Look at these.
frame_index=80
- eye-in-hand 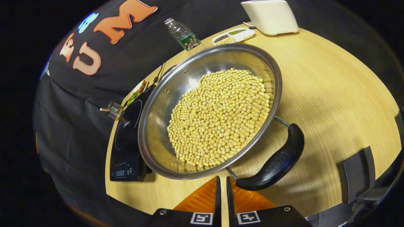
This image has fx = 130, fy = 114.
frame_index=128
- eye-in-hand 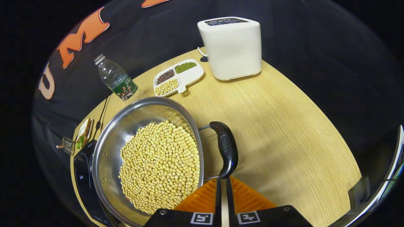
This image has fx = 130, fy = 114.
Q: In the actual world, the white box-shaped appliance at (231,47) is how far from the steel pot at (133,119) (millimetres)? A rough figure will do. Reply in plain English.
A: About 266mm apart.
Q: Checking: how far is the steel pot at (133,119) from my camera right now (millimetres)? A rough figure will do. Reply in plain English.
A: It's roughly 259mm from the lens.
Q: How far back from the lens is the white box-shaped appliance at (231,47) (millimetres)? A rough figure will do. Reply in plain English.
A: About 215mm from the camera.
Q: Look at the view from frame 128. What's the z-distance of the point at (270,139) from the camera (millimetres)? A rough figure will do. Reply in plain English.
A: Maybe 184mm.
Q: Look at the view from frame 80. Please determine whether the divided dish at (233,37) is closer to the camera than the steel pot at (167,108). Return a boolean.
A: False
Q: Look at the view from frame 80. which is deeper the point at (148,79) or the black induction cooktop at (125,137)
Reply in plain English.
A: The point at (148,79), by depth.
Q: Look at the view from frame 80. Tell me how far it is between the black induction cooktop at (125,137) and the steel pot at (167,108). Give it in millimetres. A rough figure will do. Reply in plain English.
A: It's about 193mm.
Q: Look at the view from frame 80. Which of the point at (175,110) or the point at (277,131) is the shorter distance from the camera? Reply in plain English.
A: Should be the point at (277,131).
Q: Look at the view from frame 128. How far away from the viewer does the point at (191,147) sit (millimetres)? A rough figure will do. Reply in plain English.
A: Somewhere near 197mm.
